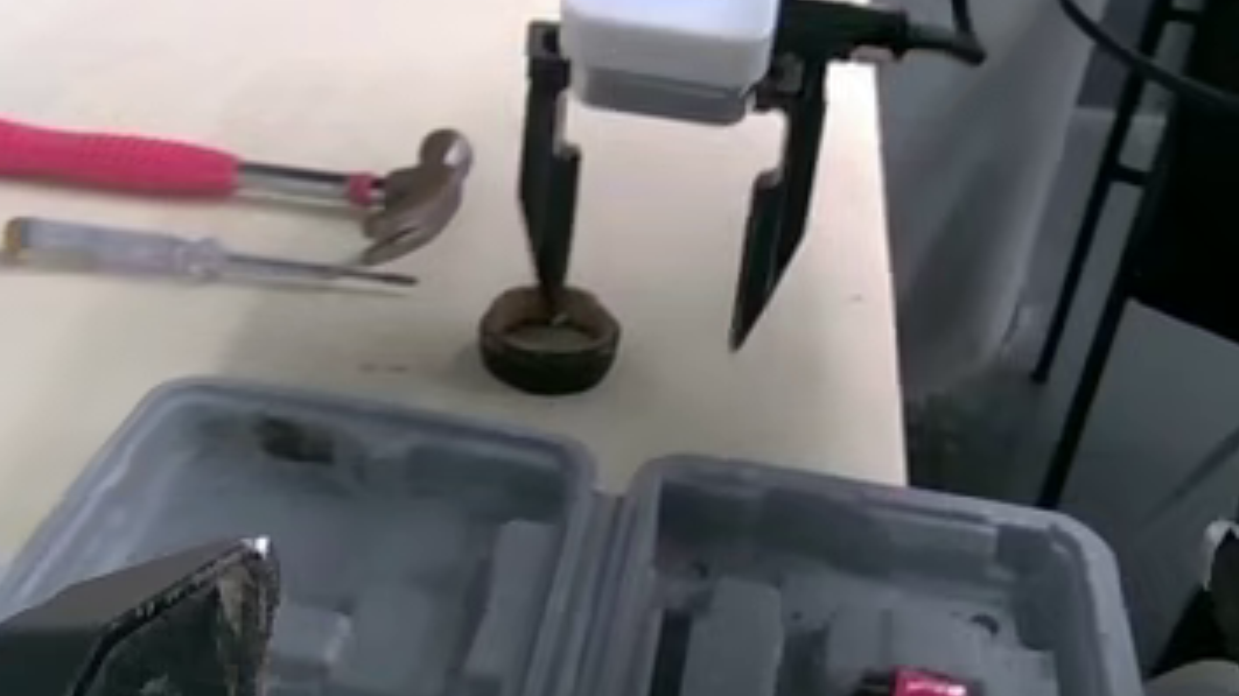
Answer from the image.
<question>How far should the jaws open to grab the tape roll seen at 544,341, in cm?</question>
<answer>Maybe 4.1cm.</answer>
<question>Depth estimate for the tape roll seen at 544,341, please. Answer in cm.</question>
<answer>The tape roll seen at 544,341 sits about 39.4cm away.</answer>
